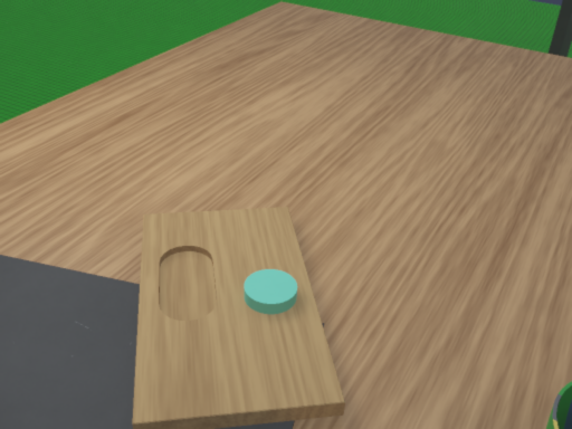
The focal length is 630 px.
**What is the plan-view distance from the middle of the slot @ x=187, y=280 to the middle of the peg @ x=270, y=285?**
6.1 centimeters

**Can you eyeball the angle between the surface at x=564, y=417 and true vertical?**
5°

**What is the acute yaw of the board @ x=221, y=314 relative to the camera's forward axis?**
11°

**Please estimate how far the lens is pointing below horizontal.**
34°

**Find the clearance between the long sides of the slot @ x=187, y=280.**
3.9 centimeters

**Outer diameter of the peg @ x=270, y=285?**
3.7 centimeters

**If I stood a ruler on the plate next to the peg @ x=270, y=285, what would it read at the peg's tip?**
0.9 centimeters

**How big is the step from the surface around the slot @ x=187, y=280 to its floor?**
0.6 centimeters

